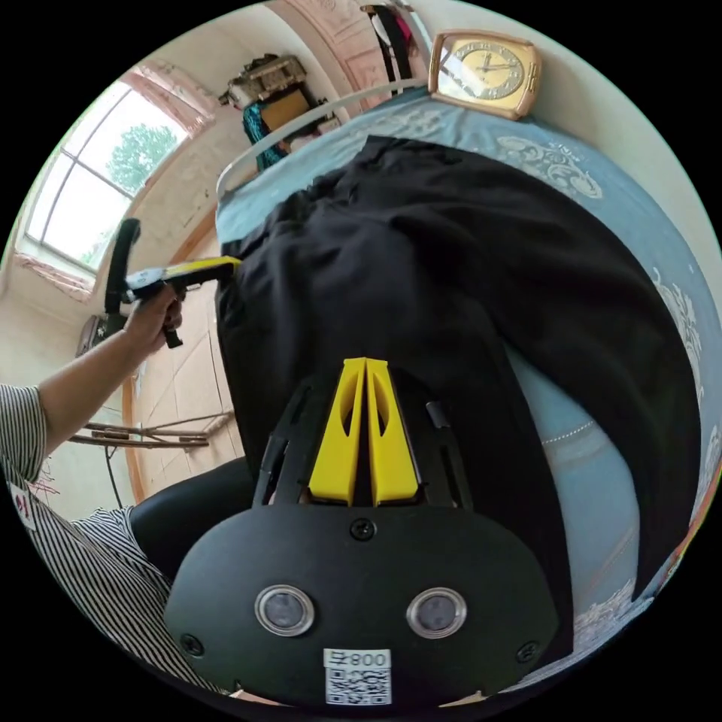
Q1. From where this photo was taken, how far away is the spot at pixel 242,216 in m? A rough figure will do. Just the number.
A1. 0.42

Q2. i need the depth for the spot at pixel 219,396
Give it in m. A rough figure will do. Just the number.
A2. 1.08

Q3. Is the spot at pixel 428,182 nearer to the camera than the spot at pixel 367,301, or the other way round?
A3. spot at pixel 367,301

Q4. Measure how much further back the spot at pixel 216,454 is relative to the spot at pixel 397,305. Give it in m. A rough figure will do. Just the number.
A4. 0.85

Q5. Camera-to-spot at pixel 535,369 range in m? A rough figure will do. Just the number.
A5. 0.18

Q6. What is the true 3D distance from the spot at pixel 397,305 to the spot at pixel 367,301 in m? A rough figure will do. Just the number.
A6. 0.03

